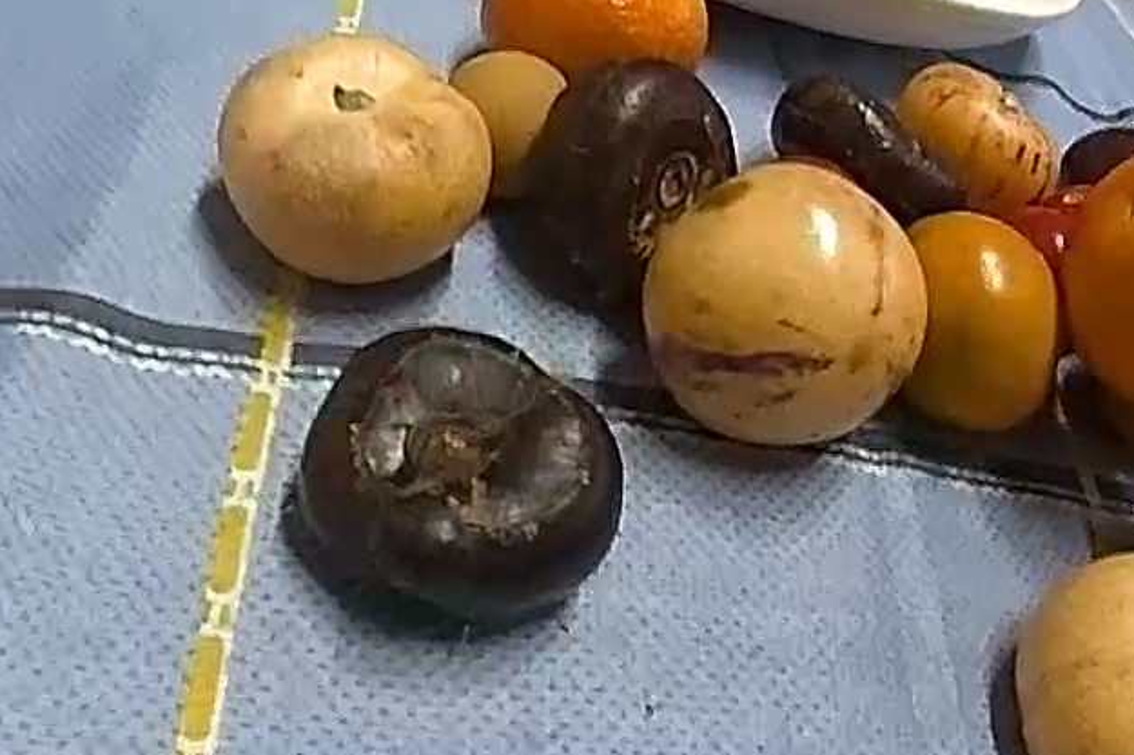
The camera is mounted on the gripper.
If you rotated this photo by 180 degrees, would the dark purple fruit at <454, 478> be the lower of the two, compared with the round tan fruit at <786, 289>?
No

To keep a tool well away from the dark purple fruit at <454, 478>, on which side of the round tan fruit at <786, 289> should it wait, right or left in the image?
Right

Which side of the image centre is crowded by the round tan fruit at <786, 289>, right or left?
Right

